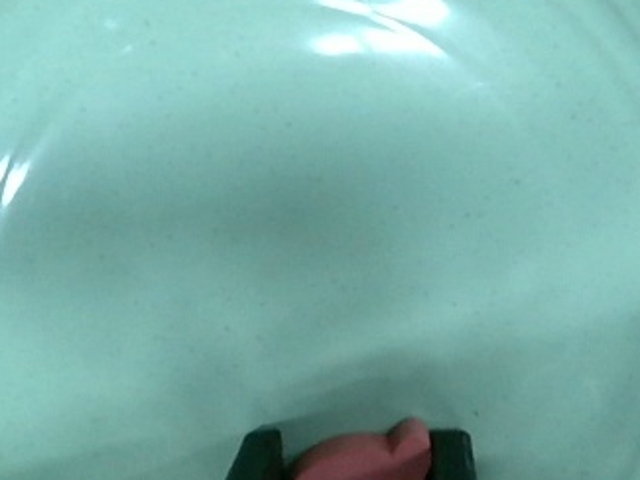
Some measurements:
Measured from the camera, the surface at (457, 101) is 13.9 cm away.
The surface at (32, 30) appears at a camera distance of 14.4 cm.
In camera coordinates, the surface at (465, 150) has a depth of 14.1 cm.
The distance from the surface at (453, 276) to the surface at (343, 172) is 2.9 cm.
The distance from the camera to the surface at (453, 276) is 14.7 cm.
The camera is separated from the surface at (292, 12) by 13.9 cm.
